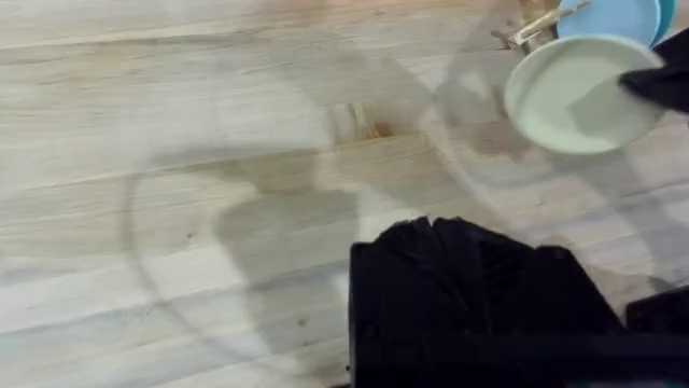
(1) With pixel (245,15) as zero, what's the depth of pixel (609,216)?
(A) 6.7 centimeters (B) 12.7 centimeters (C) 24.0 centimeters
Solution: B
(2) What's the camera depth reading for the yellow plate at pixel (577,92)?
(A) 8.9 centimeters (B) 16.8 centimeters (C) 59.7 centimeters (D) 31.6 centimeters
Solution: D
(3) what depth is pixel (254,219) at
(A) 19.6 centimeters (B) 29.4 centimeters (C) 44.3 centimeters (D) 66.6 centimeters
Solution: C
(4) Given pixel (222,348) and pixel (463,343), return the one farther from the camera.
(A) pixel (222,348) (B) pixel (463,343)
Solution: A
